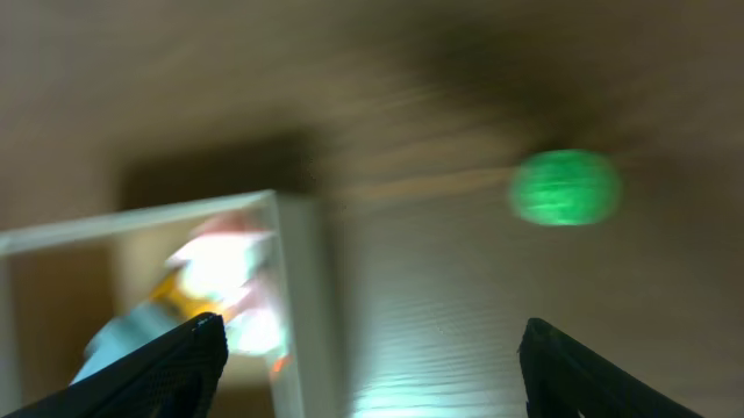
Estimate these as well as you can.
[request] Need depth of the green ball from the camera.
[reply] Approximately 24.8cm.
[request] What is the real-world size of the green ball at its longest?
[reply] It's about 7.5cm long.
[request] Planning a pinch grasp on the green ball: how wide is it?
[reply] Just about 5.0cm.
